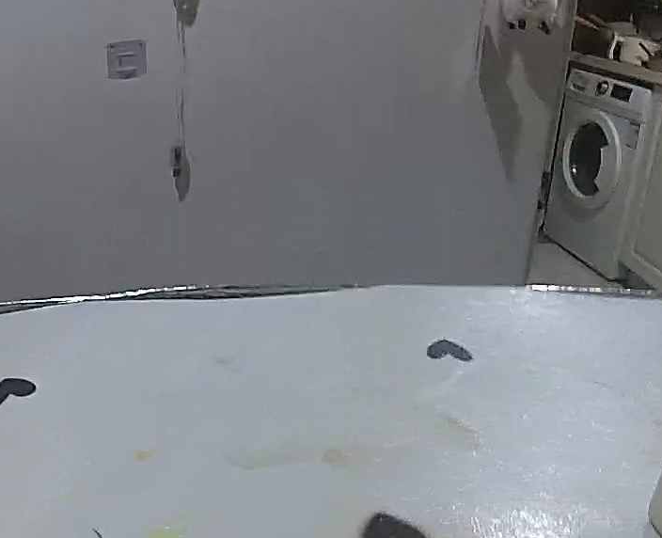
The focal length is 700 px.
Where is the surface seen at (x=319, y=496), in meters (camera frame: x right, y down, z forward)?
(-0.005, 0.097, 0.289)

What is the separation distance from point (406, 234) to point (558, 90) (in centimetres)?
35.7

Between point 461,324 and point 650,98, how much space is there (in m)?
2.423

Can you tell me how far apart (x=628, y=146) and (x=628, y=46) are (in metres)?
0.469

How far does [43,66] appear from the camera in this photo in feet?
3.133

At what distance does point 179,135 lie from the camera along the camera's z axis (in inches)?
40.65

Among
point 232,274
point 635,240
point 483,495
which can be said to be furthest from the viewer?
point 635,240

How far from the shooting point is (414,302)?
48.7 cm

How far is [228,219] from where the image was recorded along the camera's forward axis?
1.089 metres

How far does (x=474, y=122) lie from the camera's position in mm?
1102

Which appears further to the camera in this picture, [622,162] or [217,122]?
[622,162]

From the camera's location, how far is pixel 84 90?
0.981 metres

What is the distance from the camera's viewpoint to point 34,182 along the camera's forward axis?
1.009 metres

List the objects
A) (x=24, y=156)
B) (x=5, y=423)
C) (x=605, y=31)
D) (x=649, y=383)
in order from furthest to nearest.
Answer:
(x=605, y=31) > (x=24, y=156) > (x=649, y=383) > (x=5, y=423)

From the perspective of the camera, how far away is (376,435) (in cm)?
33.5

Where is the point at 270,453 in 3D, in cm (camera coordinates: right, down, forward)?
(-2.9, 8.5, 31.7)

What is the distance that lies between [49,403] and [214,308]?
143 millimetres

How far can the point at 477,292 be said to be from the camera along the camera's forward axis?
1.681ft

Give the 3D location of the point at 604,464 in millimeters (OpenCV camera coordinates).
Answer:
(138, 93, 324)

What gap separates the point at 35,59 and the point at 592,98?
247.3 centimetres

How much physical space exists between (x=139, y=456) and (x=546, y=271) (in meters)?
2.682

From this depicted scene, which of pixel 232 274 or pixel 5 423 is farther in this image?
pixel 232 274

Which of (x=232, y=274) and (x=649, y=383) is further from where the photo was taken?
(x=232, y=274)
